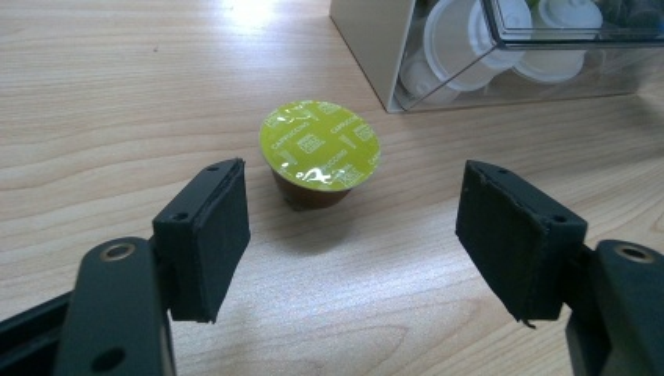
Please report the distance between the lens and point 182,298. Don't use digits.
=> Eight centimetres.
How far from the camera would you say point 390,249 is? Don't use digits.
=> Sixteen centimetres.
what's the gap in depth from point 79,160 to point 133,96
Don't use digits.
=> Three centimetres.
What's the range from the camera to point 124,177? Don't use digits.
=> Sixteen centimetres.
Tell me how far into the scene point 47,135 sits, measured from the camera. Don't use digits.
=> Seventeen centimetres.
